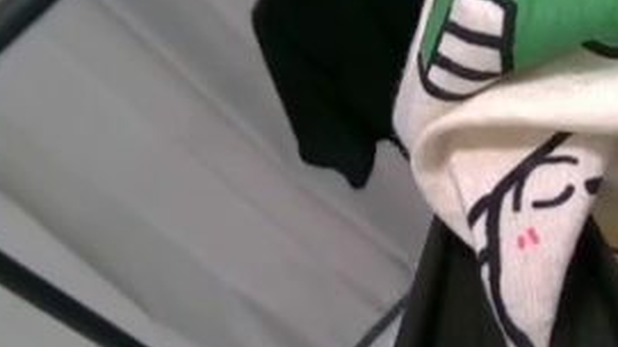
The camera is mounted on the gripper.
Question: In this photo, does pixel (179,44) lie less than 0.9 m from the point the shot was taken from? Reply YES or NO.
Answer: NO

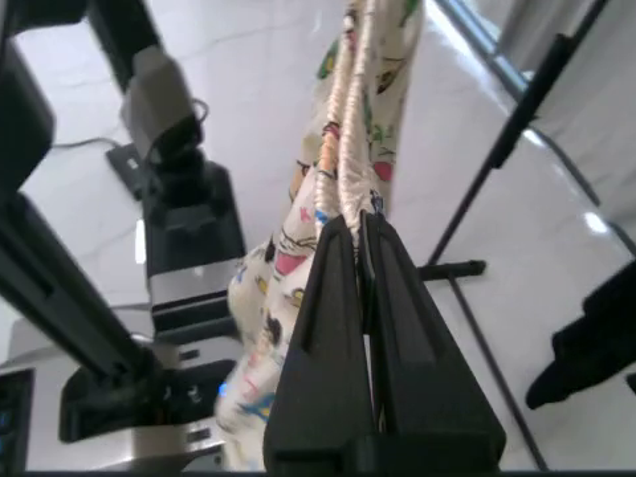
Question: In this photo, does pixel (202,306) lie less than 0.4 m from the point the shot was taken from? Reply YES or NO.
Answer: NO

